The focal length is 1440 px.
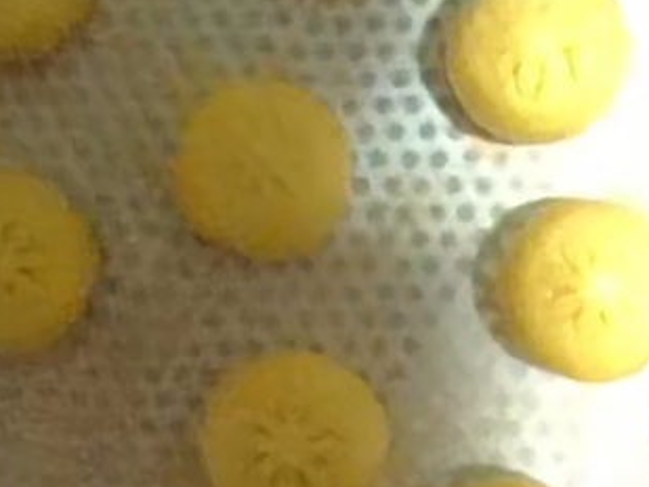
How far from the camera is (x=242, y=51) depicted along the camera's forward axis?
0.24 metres

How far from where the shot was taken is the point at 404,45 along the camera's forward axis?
0.24 metres

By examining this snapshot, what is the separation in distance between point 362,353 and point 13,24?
0.08m

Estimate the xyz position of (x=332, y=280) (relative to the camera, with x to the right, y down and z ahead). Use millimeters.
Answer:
(1, 6, 241)

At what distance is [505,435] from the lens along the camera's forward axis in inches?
9.38

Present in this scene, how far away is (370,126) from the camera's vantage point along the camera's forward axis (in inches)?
9.53

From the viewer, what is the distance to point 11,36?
0.755ft

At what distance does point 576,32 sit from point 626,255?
0.111 feet

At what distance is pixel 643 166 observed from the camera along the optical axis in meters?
0.24

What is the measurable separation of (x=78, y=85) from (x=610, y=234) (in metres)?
0.09

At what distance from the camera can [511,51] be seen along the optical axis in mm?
216

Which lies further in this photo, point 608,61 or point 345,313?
point 345,313

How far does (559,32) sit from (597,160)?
33 mm

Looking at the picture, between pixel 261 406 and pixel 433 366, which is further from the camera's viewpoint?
pixel 433 366

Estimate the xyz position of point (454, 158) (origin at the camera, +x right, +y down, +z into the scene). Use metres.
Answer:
(0.022, -0.014, 0.242)

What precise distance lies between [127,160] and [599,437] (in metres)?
0.09

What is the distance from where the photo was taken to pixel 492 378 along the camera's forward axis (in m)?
0.24

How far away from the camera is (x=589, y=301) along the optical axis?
21.6 cm

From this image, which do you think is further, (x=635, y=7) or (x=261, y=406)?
(x=635, y=7)

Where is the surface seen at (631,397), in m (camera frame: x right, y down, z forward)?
(0.050, 0.025, 0.238)
